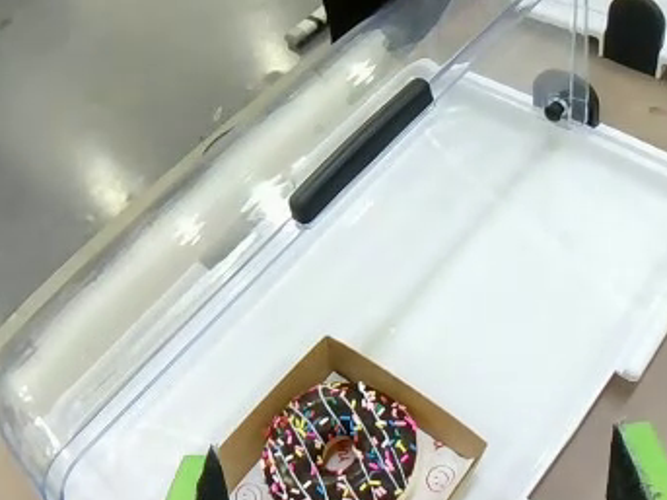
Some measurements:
Question: Which is further off, the surface at (485, 491) or the surface at (547, 156)?
Answer: surface at (547, 156)

Question: Guess how far the surface at (26, 399) is from the lens. Answer in millimeters. Number only.
Answer: 297

Question: Can you tell if the surface at (14, 139) is more than 3000mm away from the camera?
Answer: No.

Question: Quick check: how far is the surface at (14, 139) from the surface at (197, 121)? Answer in millimeters. Number only.
Answer: 716

Question: In terms of distance from the camera, does the surface at (197, 121) exceed the surface at (438, 125)?
Answer: Yes.

Question: Looking at this photo, what's the depth of the surface at (450, 257)? Answer in millimeters. Number only.
Answer: 504

